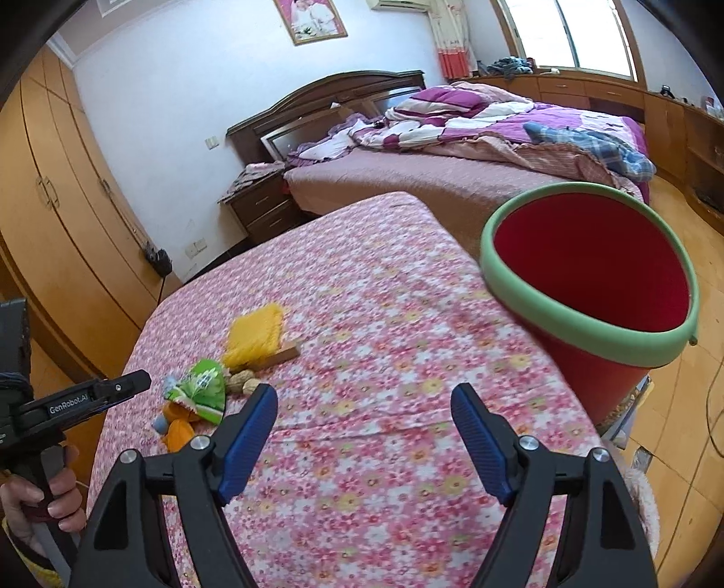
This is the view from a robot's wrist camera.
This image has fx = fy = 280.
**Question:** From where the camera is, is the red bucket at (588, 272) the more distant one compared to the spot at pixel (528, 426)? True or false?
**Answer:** True

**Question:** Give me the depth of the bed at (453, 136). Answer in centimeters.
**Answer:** Roughly 80.9 centimeters

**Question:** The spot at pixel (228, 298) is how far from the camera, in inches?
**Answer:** Roughly 14.8 inches

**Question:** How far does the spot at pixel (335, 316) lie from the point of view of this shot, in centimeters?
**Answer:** Roughly 25.7 centimeters

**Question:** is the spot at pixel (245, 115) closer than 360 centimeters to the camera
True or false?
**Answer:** True

